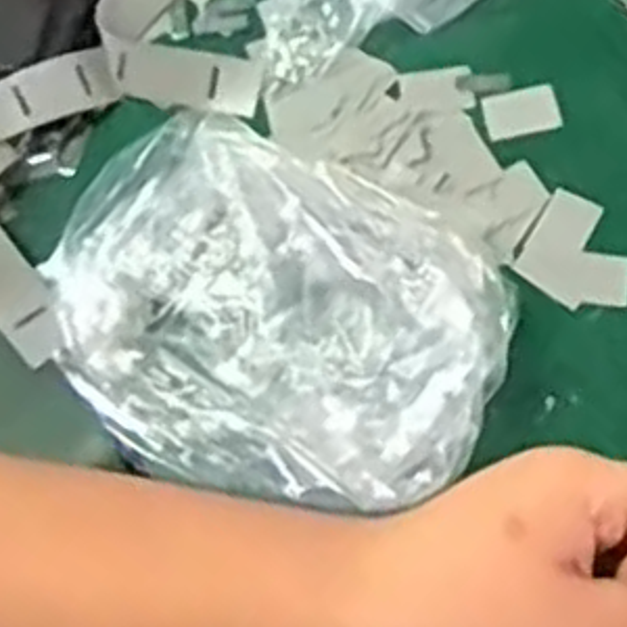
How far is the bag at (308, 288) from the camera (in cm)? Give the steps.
Opposite edges: (59, 237), (482, 426)
Real span ≈ 18.3 cm
Apparent span = √((482 − 59)² + (426 − 237)²) = 463 px
Focal length ≈ 1270 px
Distance = focal length × real span ÷ apparent span = 1270 × 18.3 ÷ 463 = 50.2 cm
